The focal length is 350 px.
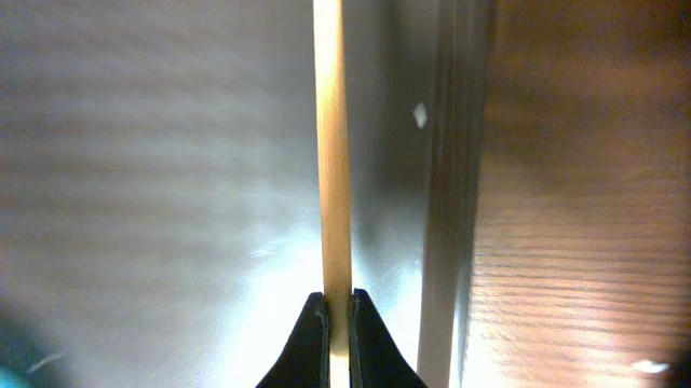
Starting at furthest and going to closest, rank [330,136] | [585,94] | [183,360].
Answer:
[183,360]
[585,94]
[330,136]

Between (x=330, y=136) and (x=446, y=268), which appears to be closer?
(x=330, y=136)

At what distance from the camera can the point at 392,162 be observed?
0.132 metres

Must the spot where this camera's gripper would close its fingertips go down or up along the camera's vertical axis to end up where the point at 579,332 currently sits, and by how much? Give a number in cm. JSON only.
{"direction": "down", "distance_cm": 1.8}

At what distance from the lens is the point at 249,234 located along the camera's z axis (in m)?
0.146

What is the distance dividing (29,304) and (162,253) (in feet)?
0.270

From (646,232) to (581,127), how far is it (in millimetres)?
44

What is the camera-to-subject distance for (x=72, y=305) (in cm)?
16.8

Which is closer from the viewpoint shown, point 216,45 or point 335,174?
point 335,174

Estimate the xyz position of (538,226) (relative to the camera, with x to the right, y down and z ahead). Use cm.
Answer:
(7.3, 1.3, 12.9)

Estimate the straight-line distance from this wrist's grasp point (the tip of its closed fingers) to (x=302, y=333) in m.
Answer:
0.025

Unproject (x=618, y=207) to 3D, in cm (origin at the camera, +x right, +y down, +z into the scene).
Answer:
(9.9, 0.5, 12.4)

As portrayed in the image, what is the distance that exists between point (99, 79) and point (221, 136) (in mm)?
62

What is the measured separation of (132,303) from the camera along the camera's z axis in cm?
16.1

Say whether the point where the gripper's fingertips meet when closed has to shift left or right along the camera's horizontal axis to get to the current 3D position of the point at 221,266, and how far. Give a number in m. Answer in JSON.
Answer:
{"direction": "left", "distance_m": 0.052}

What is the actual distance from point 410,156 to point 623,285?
0.297ft

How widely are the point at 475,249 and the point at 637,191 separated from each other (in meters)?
0.059

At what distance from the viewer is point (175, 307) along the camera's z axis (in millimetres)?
157

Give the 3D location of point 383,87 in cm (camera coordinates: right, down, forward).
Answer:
(1.5, -3.9, 13.0)

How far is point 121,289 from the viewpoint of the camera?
16.1cm

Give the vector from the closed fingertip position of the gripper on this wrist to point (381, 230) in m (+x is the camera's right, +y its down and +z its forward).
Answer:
(0.016, -0.020, 0.042)

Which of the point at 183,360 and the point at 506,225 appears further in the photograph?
the point at 183,360

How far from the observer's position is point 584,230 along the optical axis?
12.7 centimetres

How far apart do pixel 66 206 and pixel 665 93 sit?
0.804 feet

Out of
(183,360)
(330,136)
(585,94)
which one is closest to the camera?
(330,136)

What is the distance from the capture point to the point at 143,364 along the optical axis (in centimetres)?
16.4

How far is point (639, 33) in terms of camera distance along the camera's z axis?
0.116 metres
